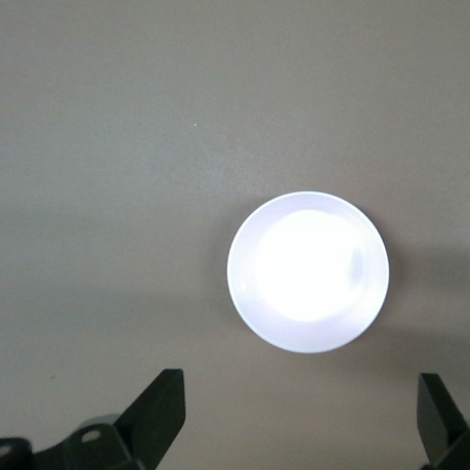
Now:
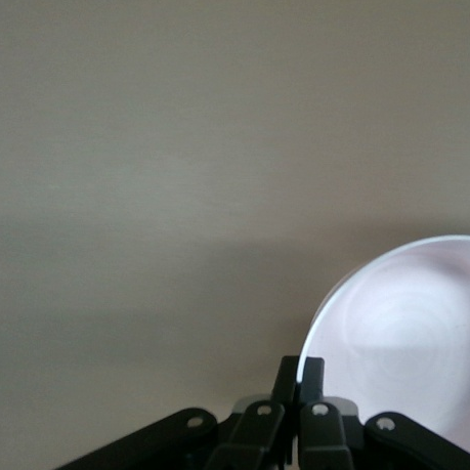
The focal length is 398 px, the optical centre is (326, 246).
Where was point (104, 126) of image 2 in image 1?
[244, 78]
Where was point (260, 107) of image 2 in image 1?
[378, 71]
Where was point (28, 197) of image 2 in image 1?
[175, 133]
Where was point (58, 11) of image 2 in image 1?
out of view
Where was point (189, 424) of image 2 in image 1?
on the gripper
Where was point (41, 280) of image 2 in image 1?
[177, 204]
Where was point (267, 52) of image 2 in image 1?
[389, 24]
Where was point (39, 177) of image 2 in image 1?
[186, 117]
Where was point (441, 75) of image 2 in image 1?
out of view
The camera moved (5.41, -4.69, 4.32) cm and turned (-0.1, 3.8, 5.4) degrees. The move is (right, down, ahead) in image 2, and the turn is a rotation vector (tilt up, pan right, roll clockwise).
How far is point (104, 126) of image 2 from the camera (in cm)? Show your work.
Same point in image 1: (244, 78)
Lens distortion: small
With the camera's turn undone = (244, 78) rotated by (0.1, -3.8, -5.4) degrees = (200, 84)
Disparity in x = 200 − 104 = 96 px
Pixels from centre = 200 − 326 = -126 px
Depth = (focal length × move right − pixels from centre × move ahead) / disparity = (398 × 5.41 − (-126) × 4.32) / 96 = (2153.18 − (-544.32)) / 96 = 2697.5 / 96 = 28.1 cm
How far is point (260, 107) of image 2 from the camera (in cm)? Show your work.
Same point in image 1: (378, 71)
Lens distortion: small
With the camera's turn undone = (378, 71) rotated by (0.1, -3.8, -5.4) degrees = (335, 68)
Disparity in x = 335 − 260 = 75 px
Pixels from centre = 335 − 326 = 9 px
Depth = (focal length × move right − pixels from centre × move ahead) / disparity = (398 × 5.41 − 9 × 4.32) / 75 = (2153.18 − 38.88) / 75 = 2114.3 / 75 = 28.2 cm
